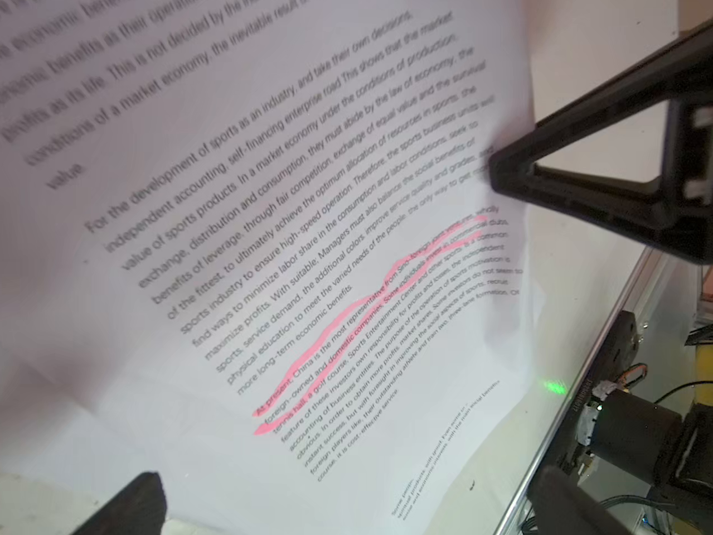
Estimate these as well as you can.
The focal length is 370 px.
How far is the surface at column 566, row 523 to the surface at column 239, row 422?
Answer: 10.7 cm
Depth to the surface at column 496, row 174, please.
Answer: 17.0 cm
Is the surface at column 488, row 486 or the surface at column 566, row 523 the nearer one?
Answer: The surface at column 566, row 523
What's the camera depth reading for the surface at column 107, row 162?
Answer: 9.9 cm
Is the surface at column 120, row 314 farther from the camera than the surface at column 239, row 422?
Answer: Nope
